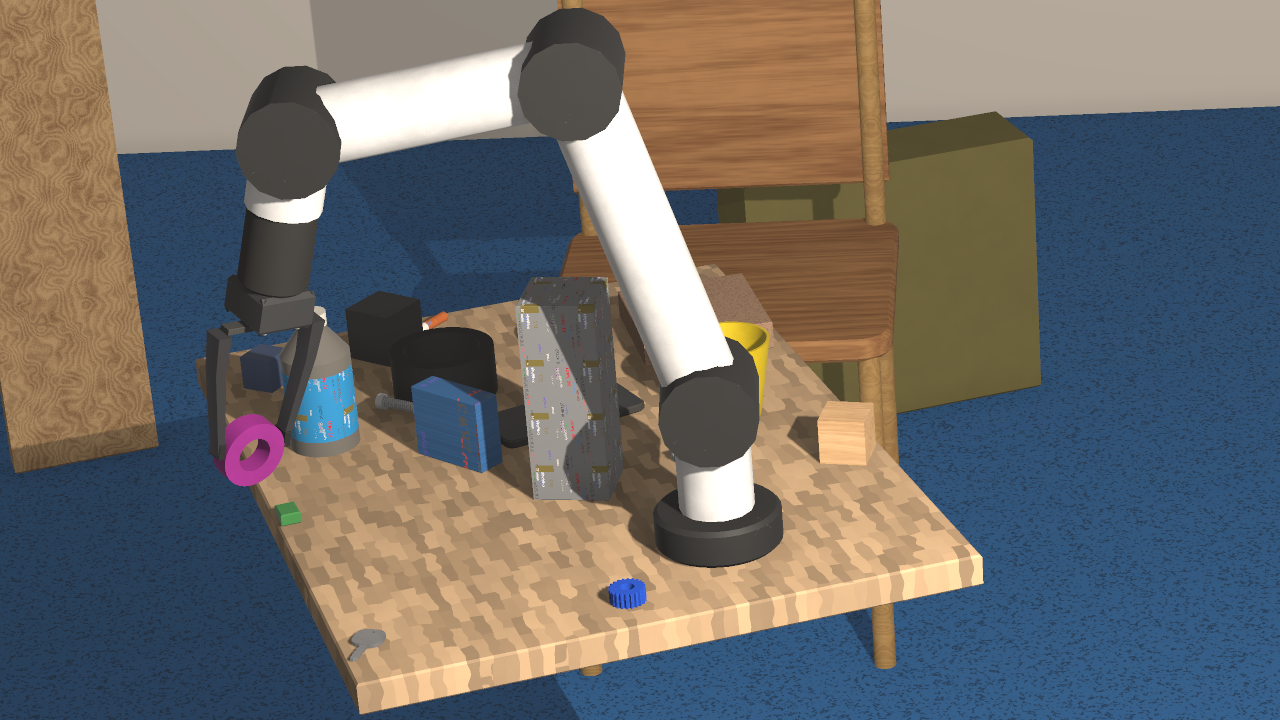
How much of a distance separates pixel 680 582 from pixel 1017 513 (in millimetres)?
1897

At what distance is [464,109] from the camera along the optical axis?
3.002 meters

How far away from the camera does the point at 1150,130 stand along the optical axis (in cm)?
631.9

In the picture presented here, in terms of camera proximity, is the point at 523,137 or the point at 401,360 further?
the point at 523,137

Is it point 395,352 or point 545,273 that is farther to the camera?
point 545,273

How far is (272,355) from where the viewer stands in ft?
11.741

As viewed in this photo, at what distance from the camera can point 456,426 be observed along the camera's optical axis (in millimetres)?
3368

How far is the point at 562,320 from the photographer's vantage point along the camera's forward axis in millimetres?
3227

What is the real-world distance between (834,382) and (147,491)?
1019 millimetres

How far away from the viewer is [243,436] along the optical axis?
3.151 m

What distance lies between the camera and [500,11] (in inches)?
253.57

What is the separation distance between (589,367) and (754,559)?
239 mm

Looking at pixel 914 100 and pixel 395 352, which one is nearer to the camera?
pixel 395 352

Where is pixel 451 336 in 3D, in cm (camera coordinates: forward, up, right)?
(356.7, 2.3, -18.8)

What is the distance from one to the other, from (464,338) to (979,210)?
178.8cm

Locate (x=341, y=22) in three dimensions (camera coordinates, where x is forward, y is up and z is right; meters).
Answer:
(6.476, 0.610, -0.540)

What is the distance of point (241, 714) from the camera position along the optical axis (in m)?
4.601
